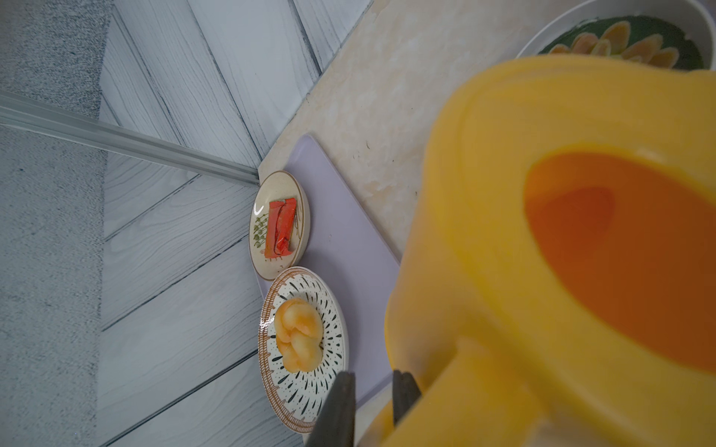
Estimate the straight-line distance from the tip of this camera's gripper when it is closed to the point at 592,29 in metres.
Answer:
0.22

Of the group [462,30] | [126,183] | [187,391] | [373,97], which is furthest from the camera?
[126,183]

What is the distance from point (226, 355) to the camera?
1.379 feet

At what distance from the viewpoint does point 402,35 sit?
0.31 metres

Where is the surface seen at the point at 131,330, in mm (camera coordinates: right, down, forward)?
(-347, 129, 369)

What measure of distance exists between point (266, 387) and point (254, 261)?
0.20 m

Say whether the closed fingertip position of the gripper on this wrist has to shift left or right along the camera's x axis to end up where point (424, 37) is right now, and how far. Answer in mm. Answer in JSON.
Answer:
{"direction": "right", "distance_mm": 67}

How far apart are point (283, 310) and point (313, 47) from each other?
1.277ft

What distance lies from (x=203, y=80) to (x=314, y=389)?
0.48 meters

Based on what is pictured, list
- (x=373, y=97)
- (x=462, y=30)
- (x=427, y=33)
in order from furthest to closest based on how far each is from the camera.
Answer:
(x=373, y=97)
(x=427, y=33)
(x=462, y=30)

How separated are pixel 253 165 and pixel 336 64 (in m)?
0.30

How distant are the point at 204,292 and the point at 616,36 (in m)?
0.56

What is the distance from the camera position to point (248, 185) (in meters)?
0.57

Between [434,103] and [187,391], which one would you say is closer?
[434,103]

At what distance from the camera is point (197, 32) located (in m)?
0.36

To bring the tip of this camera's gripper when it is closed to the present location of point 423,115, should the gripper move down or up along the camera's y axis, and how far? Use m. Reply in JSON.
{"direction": "up", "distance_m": 0.178}

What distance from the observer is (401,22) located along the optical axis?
31.2cm

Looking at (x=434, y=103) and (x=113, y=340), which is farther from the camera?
(x=113, y=340)

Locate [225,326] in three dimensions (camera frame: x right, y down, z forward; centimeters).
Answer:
(-24.7, 14.6, 43.6)

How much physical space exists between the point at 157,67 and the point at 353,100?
313mm

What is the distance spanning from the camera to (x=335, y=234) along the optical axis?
0.35m

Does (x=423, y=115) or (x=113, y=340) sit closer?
(x=423, y=115)

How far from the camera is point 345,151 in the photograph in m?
0.36

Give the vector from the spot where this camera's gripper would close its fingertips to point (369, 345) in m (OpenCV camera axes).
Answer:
(0.003, 0.068, 0.197)

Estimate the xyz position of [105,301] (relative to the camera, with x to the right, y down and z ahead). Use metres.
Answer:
(-0.386, 0.088, 0.370)

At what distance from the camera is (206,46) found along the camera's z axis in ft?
1.24

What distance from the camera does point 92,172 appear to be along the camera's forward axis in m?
0.42
